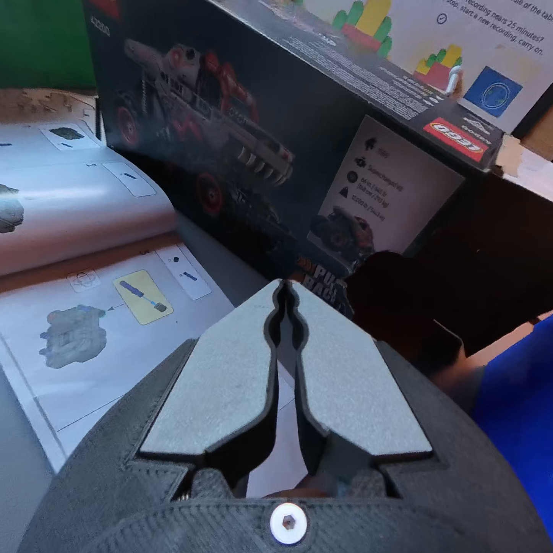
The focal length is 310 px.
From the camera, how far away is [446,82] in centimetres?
25.3

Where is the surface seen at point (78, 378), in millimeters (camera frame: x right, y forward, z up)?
(-106, 165, -57)

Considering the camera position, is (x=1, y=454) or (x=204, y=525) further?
(x=1, y=454)

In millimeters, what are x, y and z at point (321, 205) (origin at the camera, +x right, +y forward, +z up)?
(28, 188, 39)

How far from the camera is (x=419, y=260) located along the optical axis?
25.1cm

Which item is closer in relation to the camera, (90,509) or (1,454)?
(90,509)

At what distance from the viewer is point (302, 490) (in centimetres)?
15.4

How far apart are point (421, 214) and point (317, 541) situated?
149 mm

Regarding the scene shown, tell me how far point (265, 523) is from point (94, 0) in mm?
289

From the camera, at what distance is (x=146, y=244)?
23.8cm

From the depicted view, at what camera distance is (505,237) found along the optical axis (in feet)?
0.670

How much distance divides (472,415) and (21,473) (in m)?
0.278

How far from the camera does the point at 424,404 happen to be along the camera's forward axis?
2.77 inches

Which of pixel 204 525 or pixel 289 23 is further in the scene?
pixel 289 23

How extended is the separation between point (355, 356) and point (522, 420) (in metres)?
0.153

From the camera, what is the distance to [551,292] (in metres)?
0.200

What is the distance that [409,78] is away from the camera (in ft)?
0.670

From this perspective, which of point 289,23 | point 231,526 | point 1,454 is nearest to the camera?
point 231,526

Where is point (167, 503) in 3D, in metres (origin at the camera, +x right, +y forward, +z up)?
(-0.019, 0.051, -0.041)

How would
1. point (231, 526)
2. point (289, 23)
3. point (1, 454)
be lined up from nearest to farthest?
point (231, 526) < point (1, 454) < point (289, 23)

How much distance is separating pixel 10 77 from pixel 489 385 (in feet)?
1.615

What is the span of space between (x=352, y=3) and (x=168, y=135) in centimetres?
18.4

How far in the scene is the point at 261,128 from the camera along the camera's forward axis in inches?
7.39
